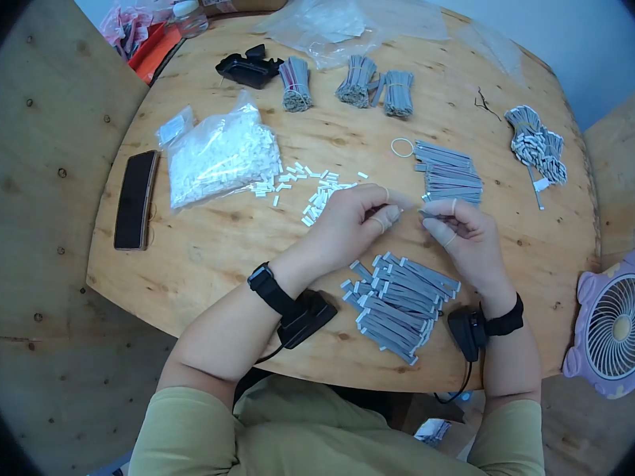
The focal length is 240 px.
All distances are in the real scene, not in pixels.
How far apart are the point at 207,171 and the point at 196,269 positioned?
13.0 centimetres

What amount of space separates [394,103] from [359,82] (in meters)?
0.058

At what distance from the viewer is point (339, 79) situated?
13.44 inches

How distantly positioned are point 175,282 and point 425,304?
0.334 meters

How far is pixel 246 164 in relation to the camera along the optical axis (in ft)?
0.916

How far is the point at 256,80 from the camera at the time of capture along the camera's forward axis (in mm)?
338

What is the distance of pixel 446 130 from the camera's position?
1.044 ft

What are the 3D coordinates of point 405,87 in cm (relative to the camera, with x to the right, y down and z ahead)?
(12.8, -22.2, 29.4)

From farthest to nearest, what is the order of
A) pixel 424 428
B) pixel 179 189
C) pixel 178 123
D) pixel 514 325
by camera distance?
pixel 424 428
pixel 178 123
pixel 179 189
pixel 514 325

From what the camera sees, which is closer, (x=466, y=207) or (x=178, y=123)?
(x=466, y=207)

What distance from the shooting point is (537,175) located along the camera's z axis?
0.991 feet

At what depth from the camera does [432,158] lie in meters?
0.298

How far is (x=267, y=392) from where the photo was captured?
327mm

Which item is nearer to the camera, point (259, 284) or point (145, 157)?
point (259, 284)

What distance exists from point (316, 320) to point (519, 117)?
479 mm

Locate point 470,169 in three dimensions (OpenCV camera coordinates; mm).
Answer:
(219, -98, 291)

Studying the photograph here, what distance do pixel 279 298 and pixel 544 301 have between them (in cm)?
42.1

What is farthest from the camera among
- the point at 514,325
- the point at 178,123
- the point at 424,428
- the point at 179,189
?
the point at 424,428

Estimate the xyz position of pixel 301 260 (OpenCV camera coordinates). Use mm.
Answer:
(-15, 21, 228)

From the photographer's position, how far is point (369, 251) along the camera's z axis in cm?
29.6

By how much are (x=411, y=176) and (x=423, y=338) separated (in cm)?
21.1

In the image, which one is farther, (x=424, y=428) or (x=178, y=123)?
(x=424, y=428)

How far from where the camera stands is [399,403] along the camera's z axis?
47.1 centimetres
